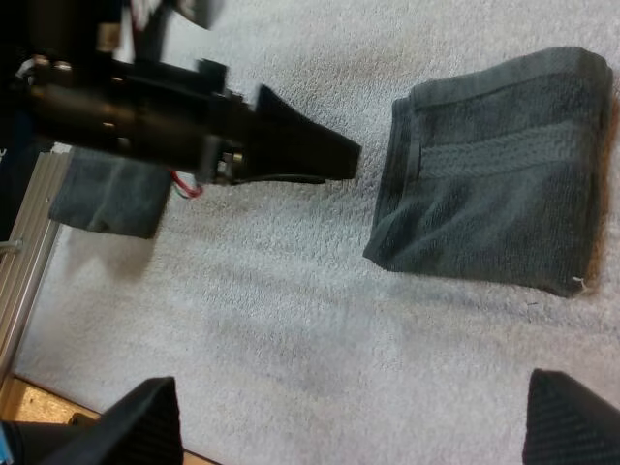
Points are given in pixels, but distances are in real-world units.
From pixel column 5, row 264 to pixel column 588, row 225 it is 644 mm.
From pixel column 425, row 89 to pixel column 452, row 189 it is 87 mm.
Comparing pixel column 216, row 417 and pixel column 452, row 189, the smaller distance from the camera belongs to pixel column 452, row 189.
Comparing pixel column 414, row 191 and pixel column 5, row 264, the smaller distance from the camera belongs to pixel column 414, row 191.
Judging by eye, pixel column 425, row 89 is 449 mm from the camera.
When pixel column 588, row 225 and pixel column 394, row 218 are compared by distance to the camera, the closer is pixel column 588, row 225.
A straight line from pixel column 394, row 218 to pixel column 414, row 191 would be 25 mm long.
